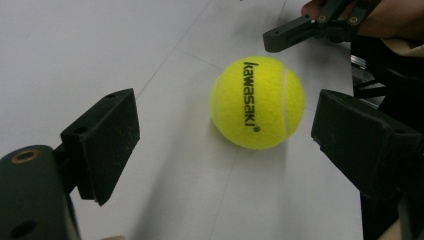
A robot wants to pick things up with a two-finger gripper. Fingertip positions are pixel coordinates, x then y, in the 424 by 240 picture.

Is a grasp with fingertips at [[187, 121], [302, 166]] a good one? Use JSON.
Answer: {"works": false, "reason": "slips"}

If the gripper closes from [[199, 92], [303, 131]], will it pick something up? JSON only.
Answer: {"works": true}

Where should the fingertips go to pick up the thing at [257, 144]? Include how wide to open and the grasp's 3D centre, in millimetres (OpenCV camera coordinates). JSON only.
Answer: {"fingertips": [[195, 84], [308, 121]], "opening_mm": 88, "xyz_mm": [30, -12, 157]}

